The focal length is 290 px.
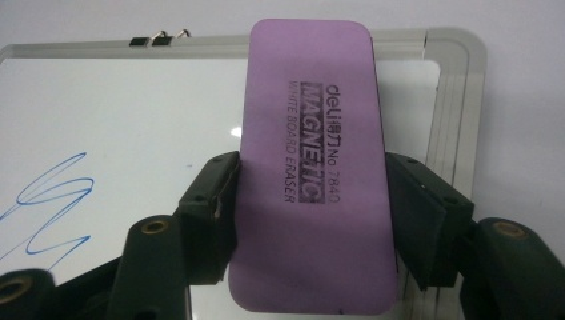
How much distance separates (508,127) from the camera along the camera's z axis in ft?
0.40

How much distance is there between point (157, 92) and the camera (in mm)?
197

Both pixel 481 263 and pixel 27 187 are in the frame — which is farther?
pixel 27 187

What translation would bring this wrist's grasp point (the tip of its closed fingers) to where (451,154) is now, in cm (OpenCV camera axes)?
(5.9, -0.9, 0.4)

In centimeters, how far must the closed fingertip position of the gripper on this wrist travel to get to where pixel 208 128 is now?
8.1

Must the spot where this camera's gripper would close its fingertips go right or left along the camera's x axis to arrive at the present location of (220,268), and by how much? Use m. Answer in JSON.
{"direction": "left", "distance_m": 0.025}

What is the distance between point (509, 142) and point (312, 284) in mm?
105

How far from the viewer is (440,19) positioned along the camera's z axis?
0.15 m

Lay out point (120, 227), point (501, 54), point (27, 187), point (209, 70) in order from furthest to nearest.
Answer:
1. point (27, 187)
2. point (209, 70)
3. point (120, 227)
4. point (501, 54)

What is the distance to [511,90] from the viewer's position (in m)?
0.13

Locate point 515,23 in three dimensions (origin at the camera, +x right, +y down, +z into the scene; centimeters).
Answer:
(11.2, -6.6, 13.9)

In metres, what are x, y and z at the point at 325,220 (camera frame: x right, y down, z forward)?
(0.013, 0.018, 0.084)

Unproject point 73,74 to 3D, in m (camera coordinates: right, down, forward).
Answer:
(-0.178, -0.073, 0.246)

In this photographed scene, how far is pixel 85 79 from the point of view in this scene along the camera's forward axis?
236 mm

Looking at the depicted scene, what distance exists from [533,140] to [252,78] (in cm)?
11.6

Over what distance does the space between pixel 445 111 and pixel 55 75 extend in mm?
308

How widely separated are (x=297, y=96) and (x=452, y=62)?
3.27 inches

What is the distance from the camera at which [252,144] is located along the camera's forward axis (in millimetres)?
92

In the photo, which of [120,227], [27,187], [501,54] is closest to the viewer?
[501,54]

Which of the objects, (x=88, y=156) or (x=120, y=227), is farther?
(x=88, y=156)

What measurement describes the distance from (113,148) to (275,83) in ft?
0.48

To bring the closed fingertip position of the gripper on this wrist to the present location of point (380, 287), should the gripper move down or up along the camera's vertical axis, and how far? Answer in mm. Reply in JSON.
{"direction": "down", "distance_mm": 28}

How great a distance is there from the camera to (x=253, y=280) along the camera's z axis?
80 millimetres

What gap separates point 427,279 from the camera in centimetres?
7.2

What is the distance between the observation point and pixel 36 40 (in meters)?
0.32

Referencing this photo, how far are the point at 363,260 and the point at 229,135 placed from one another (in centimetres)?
10.5

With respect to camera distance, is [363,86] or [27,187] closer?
[363,86]
